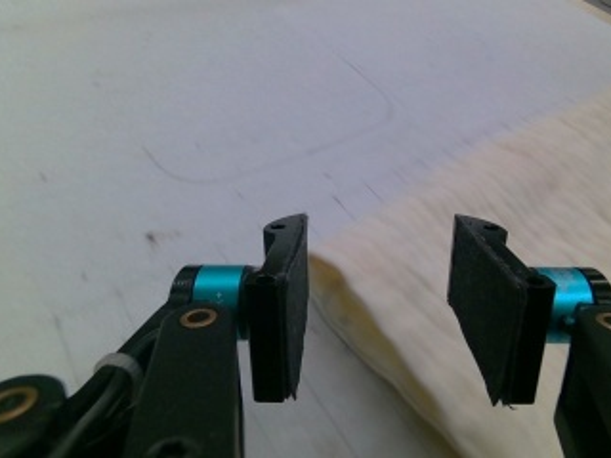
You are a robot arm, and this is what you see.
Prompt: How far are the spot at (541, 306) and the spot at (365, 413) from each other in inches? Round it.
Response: approx. 3 inches

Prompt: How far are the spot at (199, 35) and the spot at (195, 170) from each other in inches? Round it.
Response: approx. 5 inches

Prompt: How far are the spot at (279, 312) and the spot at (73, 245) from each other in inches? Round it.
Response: approx. 5 inches

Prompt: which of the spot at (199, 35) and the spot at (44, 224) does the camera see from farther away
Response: the spot at (199, 35)

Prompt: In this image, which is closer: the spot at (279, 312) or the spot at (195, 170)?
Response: the spot at (279, 312)

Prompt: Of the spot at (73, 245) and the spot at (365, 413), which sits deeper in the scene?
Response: the spot at (73, 245)

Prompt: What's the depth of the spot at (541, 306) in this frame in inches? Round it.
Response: approx. 3 inches

